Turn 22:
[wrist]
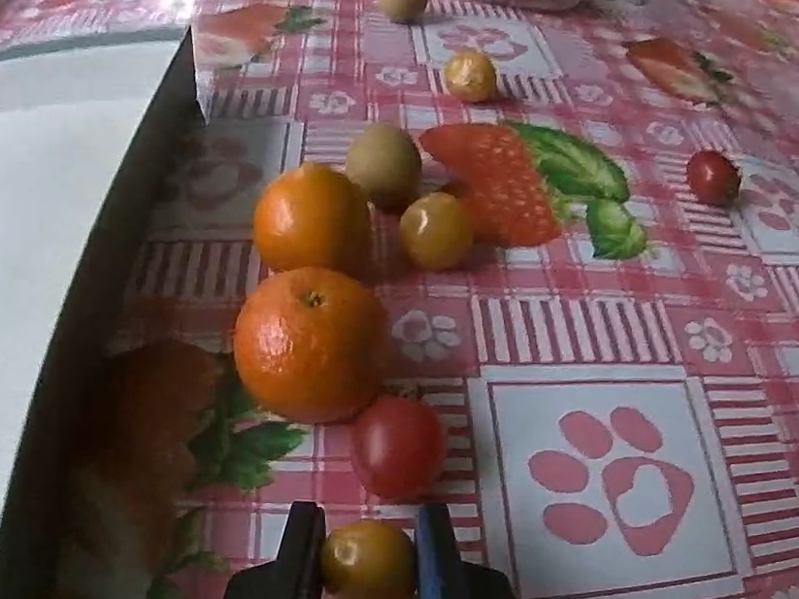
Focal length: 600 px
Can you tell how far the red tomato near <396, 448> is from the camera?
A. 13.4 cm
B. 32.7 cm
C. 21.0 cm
A.
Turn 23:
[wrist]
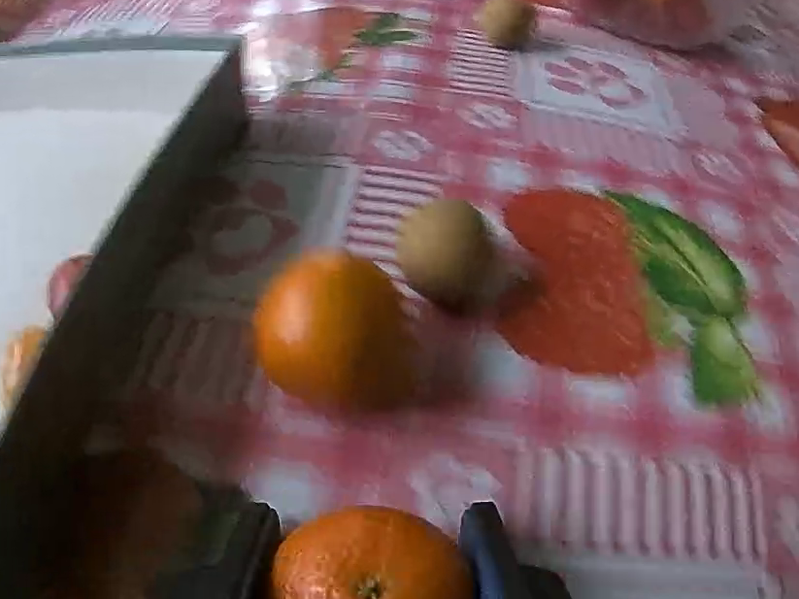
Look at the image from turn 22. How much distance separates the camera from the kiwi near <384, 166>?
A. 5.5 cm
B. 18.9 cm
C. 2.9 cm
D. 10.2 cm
B.
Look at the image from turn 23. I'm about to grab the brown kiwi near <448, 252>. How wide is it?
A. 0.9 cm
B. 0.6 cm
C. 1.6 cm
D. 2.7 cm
D.
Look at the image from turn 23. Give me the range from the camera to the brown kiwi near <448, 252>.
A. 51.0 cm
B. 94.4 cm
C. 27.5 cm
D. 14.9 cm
D.
